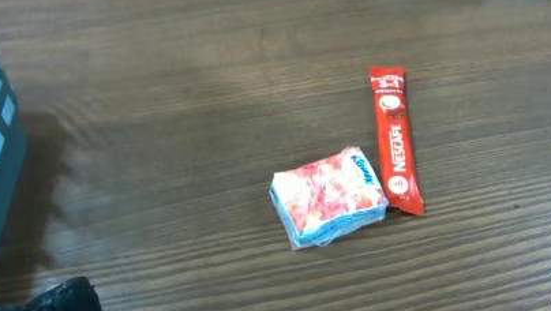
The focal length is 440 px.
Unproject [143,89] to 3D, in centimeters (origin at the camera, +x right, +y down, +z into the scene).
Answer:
(-11.4, -5.9, 40.7)

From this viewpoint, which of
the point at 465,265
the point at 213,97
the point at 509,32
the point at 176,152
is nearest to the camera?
the point at 465,265

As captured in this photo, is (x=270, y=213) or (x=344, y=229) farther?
(x=270, y=213)

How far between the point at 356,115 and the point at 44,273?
0.848ft

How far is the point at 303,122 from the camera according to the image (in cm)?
38.0

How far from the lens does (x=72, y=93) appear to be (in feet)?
1.33

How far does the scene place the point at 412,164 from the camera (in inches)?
13.32

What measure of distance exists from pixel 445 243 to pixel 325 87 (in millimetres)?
174

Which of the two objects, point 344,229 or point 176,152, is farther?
point 176,152

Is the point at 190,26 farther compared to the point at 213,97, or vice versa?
the point at 190,26

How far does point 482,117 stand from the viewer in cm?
37.5

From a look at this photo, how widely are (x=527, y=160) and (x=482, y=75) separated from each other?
10.2cm

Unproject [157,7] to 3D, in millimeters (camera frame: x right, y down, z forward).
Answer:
(-122, -155, 477)

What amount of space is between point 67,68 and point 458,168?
358mm

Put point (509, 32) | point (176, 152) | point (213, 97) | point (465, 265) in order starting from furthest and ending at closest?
point (509, 32)
point (213, 97)
point (176, 152)
point (465, 265)

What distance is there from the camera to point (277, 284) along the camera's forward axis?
299 millimetres

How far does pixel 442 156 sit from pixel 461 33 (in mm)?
169

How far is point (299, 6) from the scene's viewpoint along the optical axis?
0.47 meters

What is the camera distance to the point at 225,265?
0.31 meters

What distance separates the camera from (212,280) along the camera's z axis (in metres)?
0.30

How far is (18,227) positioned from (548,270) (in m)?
0.38

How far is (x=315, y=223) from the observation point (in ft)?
0.96

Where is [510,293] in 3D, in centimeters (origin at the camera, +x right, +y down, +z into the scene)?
(16.0, 9.4, 28.4)
